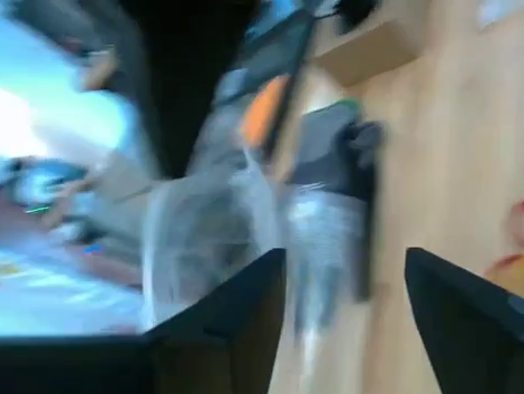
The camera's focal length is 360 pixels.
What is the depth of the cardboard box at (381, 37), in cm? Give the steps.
Actual size ≈ 12.2 cm
Edge pixels: (312, 60), (426, 23)
Size in pixels = √((426 − 312)² + (60 − 23)²) = 120 px
Distance = focal length × actual size ÷ size in pixels = 360 × 12.2 ÷ 120 = 36.6 cm
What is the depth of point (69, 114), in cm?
386.4
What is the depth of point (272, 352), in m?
0.086
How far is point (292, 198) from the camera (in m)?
0.358
